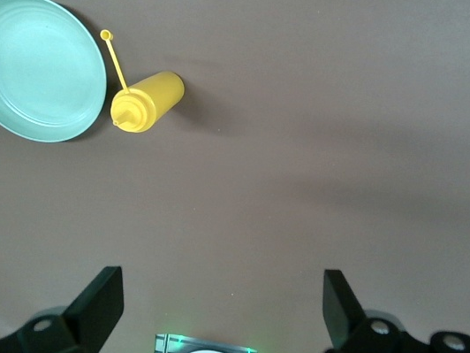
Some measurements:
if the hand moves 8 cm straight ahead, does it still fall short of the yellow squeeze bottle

yes

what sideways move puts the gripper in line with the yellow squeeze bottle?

Just about 10.0 cm left.

